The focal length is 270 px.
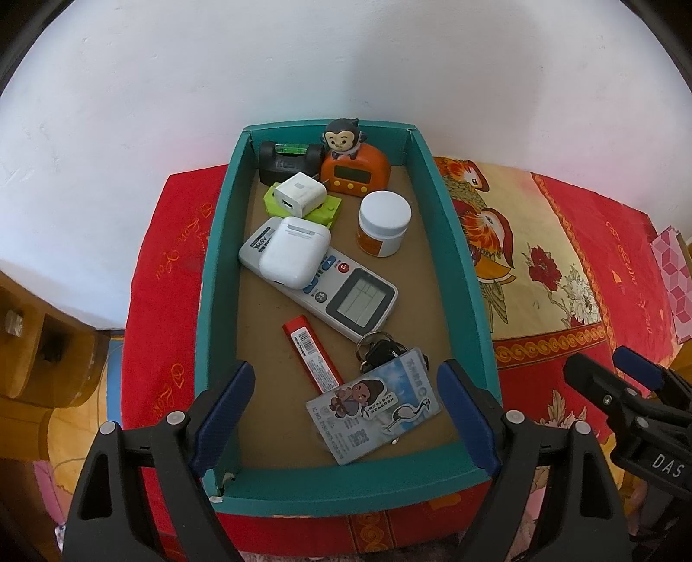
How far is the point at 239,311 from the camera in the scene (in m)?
0.216

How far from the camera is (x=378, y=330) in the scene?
0.652ft

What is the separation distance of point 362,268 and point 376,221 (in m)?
0.041

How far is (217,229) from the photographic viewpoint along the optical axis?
19.2 centimetres

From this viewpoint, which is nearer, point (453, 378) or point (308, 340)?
point (453, 378)

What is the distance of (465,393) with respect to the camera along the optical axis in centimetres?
8.0

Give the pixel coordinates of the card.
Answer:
(374, 407)

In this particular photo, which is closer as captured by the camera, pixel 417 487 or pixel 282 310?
pixel 417 487

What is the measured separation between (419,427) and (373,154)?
0.245 m

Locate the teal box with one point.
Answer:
(450, 242)

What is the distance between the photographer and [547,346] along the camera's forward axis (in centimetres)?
20.9

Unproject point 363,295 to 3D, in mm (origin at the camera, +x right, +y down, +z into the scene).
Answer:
(13, 4, 209)

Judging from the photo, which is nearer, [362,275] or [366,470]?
[366,470]

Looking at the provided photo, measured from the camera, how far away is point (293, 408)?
18.3cm

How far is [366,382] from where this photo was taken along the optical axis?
0.176 metres

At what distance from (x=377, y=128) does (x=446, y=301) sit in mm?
207

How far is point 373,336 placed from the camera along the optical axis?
196 mm

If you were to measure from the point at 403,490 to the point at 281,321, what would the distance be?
0.156m

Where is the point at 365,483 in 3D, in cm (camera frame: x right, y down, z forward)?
(1.2, 12.2, 13.4)
